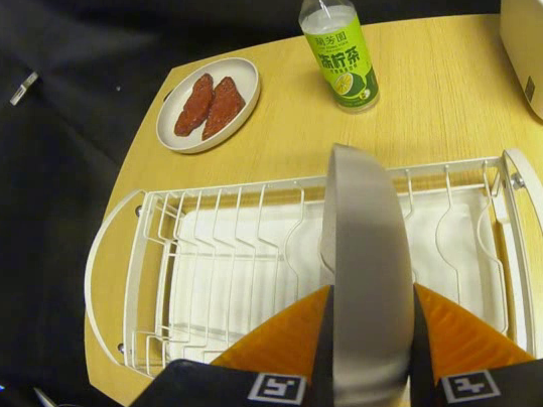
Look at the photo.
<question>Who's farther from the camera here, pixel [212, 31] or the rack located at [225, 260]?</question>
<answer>pixel [212, 31]</answer>
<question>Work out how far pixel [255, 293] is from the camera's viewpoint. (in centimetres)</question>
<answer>34.6 centimetres</answer>
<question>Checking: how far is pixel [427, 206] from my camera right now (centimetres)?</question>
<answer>29.6 centimetres</answer>
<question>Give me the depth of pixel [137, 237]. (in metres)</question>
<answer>0.352 metres</answer>
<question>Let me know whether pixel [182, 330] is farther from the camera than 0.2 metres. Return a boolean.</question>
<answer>true</answer>
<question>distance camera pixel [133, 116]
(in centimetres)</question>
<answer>84.3 centimetres</answer>
